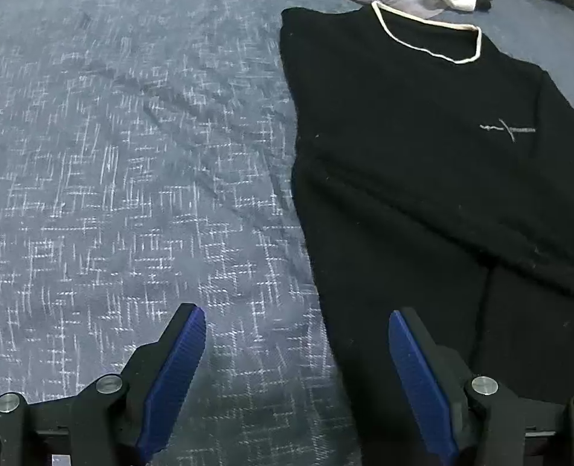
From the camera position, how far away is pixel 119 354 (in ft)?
0.559

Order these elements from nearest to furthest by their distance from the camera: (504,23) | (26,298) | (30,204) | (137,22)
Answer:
(26,298) → (30,204) → (137,22) → (504,23)

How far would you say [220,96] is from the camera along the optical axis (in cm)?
26.6

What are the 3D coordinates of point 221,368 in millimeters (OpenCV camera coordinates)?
(-34, 71, 183)

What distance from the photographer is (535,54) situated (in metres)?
0.494

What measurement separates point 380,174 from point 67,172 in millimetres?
210

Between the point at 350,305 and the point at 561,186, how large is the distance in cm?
27.6

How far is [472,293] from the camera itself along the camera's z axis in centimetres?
22.9

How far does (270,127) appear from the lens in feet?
0.853

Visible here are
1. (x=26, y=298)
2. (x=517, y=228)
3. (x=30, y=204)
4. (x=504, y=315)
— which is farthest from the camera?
(x=517, y=228)

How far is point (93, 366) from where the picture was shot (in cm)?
16.4

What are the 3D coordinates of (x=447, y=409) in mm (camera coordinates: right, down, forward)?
(34, 39, 68)

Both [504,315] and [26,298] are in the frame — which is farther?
[504,315]

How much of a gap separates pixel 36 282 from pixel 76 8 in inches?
12.24

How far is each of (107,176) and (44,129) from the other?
0.072 meters

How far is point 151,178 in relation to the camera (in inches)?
8.58

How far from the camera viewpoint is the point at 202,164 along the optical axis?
231 mm

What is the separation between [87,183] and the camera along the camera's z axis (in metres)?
0.206

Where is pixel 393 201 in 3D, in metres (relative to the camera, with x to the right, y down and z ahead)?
(0.072, -0.021, 0.243)

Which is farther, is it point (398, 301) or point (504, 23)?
point (504, 23)

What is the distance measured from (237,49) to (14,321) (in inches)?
10.95

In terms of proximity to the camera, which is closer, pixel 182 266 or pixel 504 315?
pixel 182 266

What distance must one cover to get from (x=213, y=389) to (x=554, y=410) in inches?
6.12
